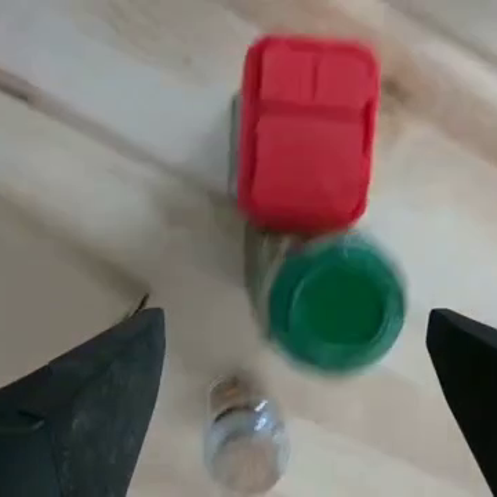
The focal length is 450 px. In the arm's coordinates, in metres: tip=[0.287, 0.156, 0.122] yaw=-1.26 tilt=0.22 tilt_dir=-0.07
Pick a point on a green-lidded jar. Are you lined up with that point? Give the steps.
Green-lidded jar: pixel (332, 307)
Going straight down, the gripper lands at: (285, 298)
Offset right in the image ≈ 0.015 m
Offset up in the image ≈ -0.003 m
Image right, in the arm's axes = (cos(yaw), sin(yaw)) = (cos(-1.26), sin(-1.26)) = (0.306, -0.952)
Image up, in the arm's axes = (-sin(yaw), cos(yaw)) = (0.952, 0.306)
Move = offset right × image right + offset up × image up = 0.015 × (0.306, -0.952) + (-0.003) × (0.952, 0.306) = (0.002, -0.015) m
New position = tip + move = (0.287, 0.156) + (0.002, -0.015) = (0.289, 0.141) m
Length of the move = √(0.002² + (-0.015)²) = 0.015 m
Lined up (within 0.02 m)? 0.015 < 0.02, so yes
